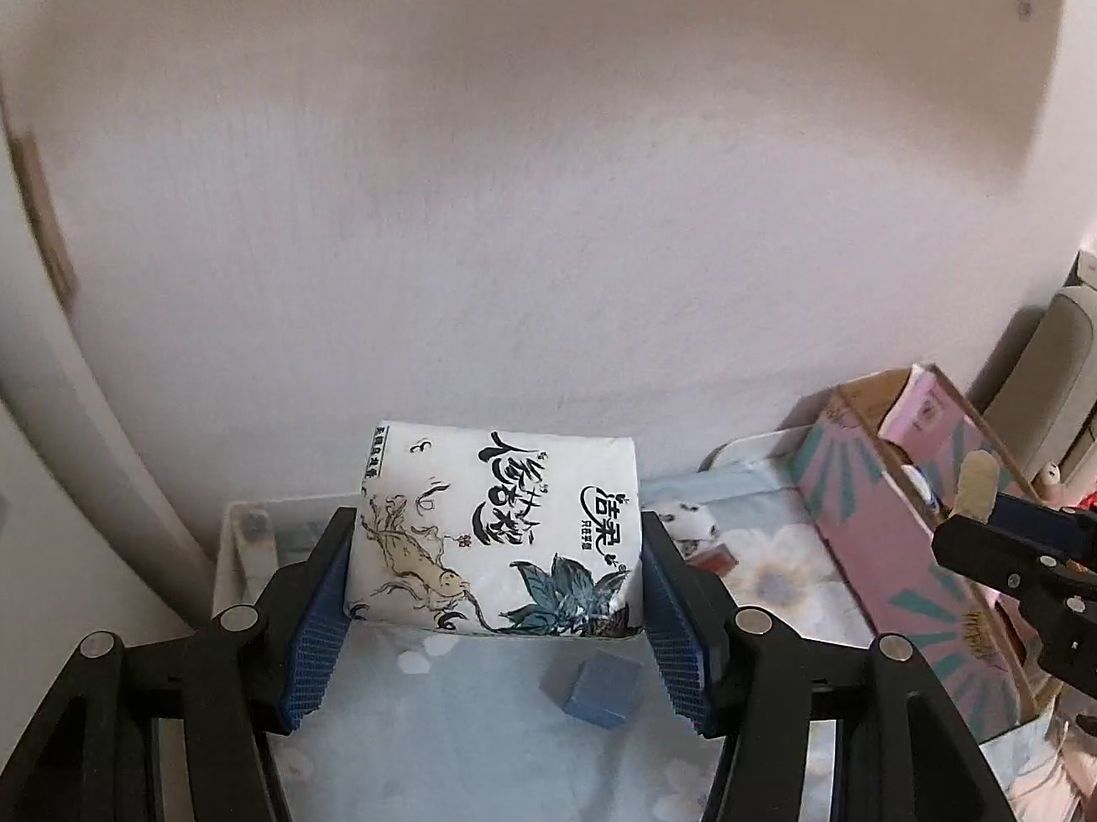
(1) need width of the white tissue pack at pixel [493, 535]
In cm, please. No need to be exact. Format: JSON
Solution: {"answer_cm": 6}
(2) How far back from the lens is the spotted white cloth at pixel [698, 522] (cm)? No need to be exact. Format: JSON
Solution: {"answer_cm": 40}
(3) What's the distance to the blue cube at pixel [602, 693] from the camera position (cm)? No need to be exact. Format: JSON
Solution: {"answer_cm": 29}
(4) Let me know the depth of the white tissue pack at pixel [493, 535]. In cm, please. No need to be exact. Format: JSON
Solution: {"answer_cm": 10}
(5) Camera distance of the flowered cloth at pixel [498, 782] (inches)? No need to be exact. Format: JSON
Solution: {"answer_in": 10}
